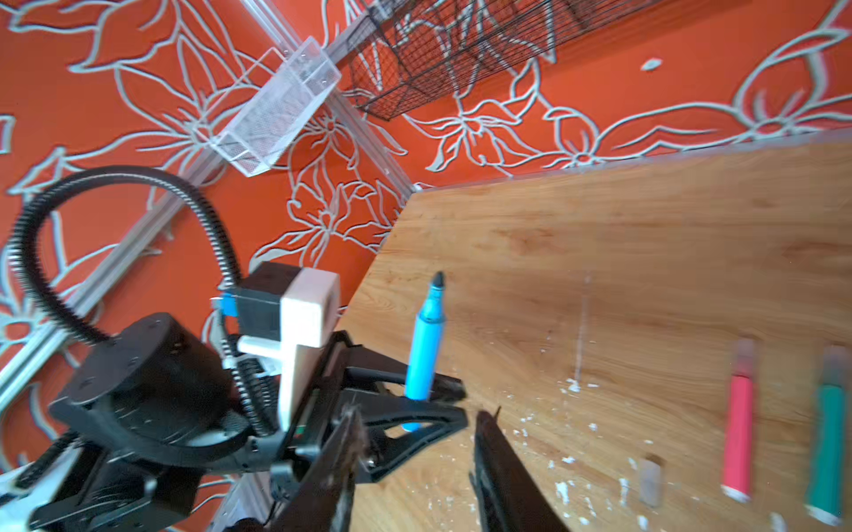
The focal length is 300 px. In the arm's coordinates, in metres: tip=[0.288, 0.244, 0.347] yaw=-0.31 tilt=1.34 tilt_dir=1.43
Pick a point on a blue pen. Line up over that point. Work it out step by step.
Blue pen: at (430, 318)
Where the gripper would land: below the image
Error right in the image ≈ -0.008 m
Error up in the image ≈ 0.057 m
Image right, in the arm's axes = (cos(yaw), sin(yaw)) = (cos(-0.31), sin(-0.31)) = (0.952, -0.305)
Image up, in the arm's axes = (-sin(yaw), cos(yaw)) = (0.305, 0.952)
Move = error right × image right + error up × image up = -0.008 × (0.952, -0.305) + 0.057 × (0.305, 0.952) = (0.010, 0.057) m
Target = tip + move = (0.288, 0.244) + (0.010, 0.057) = (0.298, 0.301) m
Length of the move = √(0.010² + 0.057²) = 0.058 m
Lined up before moving (within 0.02 m)? 0.058 ≥ 0.02, so no
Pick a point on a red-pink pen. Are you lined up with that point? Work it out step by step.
Red-pink pen: at (738, 436)
Where the gripper would land: below the image
Error right in the image ≈ 0.119 m
Error up in the image ≈ 0.054 m
Image right, in the arm's axes = (cos(yaw), sin(yaw)) = (cos(-0.31), sin(-0.31)) = (0.952, -0.305)
Image up, in the arm's axes = (-sin(yaw), cos(yaw)) = (0.305, 0.952)
Move = error right × image right + error up × image up = 0.119 × (0.952, -0.305) + 0.054 × (0.305, 0.952) = (0.130, 0.015) m
Target = tip + move = (0.288, 0.244) + (0.130, 0.015) = (0.418, 0.259) m
Length of the move = √(0.130² + 0.015²) = 0.131 m
Lined up (within 0.02 m)? 0.131 ≥ 0.02, so no
